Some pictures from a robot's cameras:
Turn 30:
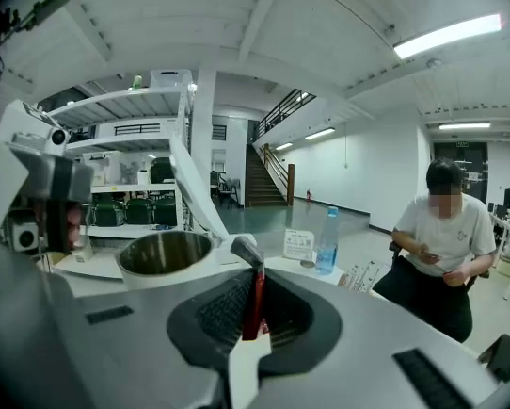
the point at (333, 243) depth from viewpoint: 0.41m
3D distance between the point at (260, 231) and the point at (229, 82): 6.20m
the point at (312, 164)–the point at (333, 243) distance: 5.07m
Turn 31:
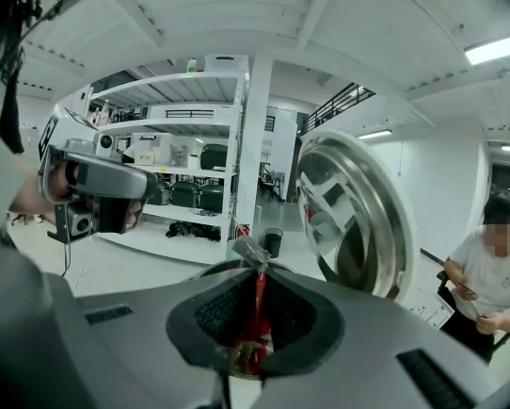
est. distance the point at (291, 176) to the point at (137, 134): 3.46m
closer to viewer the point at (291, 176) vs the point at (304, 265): The point at (304, 265)
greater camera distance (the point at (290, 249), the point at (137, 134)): The point at (290, 249)
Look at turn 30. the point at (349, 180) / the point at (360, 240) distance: 1.93m
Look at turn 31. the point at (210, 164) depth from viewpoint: 1.27m
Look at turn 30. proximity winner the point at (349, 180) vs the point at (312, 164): The point at (349, 180)
